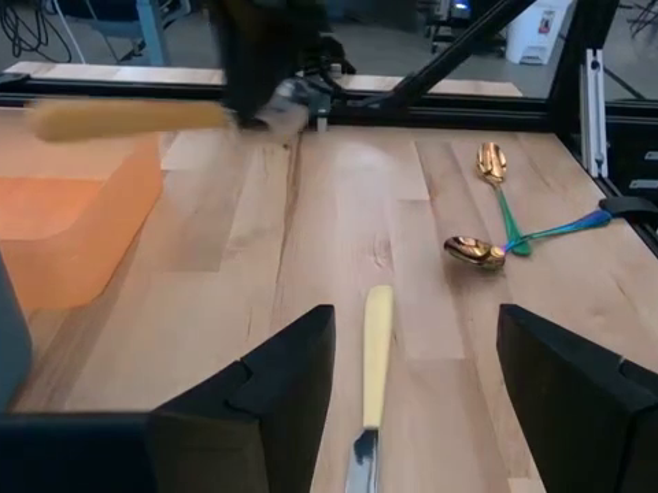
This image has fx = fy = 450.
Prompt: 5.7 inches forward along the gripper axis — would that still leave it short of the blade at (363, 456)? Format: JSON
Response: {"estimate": false}

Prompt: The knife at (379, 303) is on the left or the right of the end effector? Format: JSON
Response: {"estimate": "left"}

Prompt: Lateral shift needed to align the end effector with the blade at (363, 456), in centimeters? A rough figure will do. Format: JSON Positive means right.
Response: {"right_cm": -2}

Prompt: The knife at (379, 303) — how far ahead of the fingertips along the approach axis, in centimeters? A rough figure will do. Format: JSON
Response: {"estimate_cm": 19}

